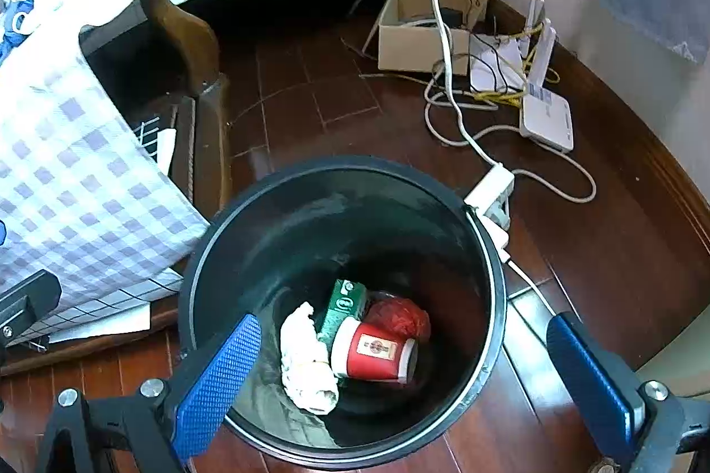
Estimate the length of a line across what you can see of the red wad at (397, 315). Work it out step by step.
Physical size ≈ 8.4 cm
Opposite edges: (370, 304), (431, 329)
Size in pixels = sqrt((431 - 370)^2 + (329 - 304)^2) = 66 px
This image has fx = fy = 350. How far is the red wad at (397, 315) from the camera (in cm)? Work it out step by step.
Depth = focal length * physical size / size in pixels = 350 * 8.4 / 66 = 44.5 cm
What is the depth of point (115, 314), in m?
0.344
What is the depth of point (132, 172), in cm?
18.8
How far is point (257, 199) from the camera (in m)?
0.279
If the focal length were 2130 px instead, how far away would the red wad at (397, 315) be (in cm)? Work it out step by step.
Depth = focal length * physical size / size in pixels = 2130 * 8.4 / 66 = 271.1 cm
